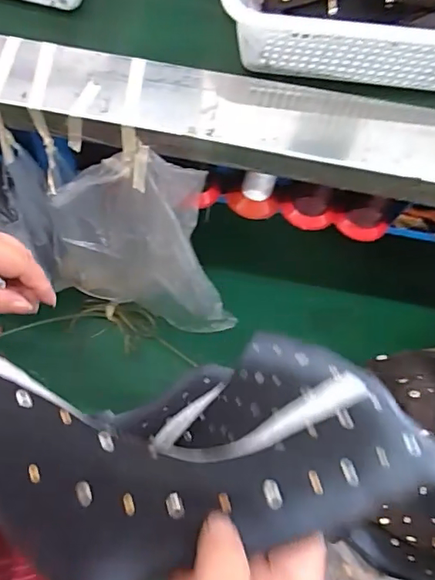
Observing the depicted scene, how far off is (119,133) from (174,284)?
22.5 centimetres

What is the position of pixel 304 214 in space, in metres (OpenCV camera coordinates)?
(0.100, -0.096, 0.707)

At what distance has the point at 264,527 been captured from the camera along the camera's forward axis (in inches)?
9.31

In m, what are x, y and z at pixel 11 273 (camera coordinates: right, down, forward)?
(-0.151, -0.011, 0.338)

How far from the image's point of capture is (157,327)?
3.798 feet

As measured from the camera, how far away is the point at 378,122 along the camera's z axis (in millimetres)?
606

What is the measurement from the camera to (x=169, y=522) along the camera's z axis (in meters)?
0.233

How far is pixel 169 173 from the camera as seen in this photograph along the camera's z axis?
2.023 ft

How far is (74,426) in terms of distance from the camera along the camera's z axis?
23.3 cm

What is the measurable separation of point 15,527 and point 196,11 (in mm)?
627

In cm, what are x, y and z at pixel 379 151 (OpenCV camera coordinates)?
(15.9, -14.4, 58.8)

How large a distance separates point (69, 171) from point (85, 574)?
0.531 m

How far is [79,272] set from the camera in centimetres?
86.4

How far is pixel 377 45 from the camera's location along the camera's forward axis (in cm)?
56.3

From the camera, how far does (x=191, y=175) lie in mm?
638

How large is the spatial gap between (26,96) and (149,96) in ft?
0.446

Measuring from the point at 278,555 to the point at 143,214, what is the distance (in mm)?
484

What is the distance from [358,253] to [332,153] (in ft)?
2.245
